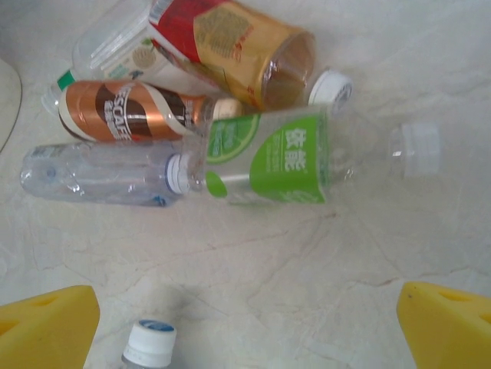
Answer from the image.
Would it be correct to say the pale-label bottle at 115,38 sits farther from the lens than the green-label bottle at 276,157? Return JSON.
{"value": "yes"}
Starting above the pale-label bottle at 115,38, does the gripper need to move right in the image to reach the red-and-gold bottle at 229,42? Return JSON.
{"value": "yes"}
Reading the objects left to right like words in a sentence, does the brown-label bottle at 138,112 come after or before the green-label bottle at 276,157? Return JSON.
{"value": "before"}
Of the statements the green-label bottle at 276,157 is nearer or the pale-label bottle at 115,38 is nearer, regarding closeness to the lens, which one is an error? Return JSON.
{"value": "the pale-label bottle is nearer"}
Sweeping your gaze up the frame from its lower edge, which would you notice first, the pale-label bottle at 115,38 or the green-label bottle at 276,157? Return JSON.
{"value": "the green-label bottle"}
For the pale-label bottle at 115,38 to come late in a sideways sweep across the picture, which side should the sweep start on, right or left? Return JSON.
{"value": "right"}
